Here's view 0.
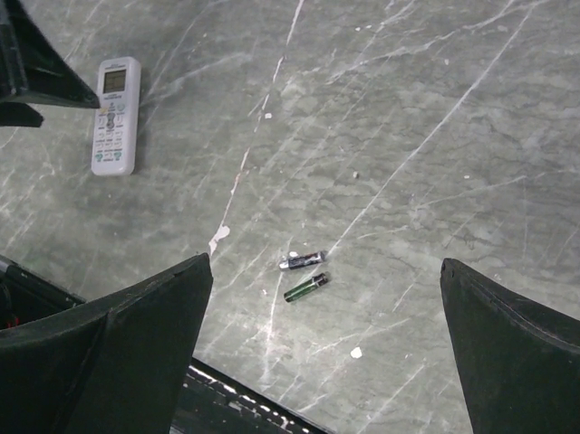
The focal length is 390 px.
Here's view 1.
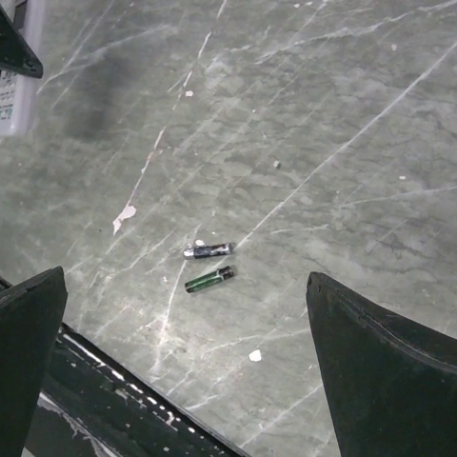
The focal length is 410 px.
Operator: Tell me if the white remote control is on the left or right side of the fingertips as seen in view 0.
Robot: left
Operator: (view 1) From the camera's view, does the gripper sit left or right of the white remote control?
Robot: right
